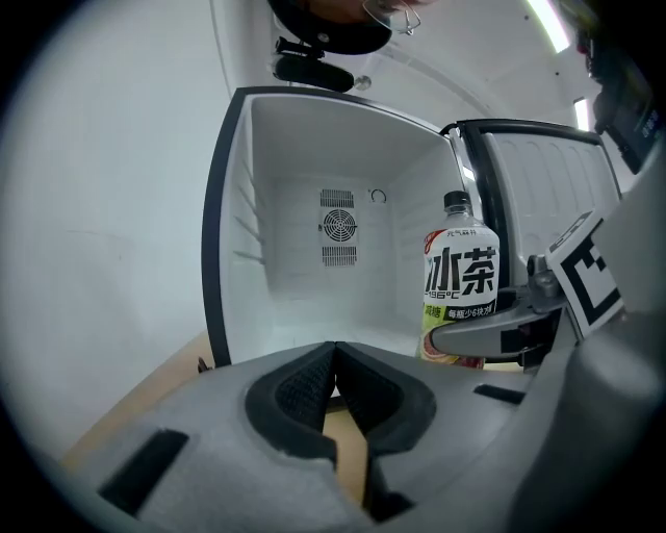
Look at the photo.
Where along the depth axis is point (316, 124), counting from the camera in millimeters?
213 millimetres from the camera.

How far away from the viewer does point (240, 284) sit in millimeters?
Roughly 187 millimetres.

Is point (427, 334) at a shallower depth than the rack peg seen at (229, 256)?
There isn't a rack peg in this view.

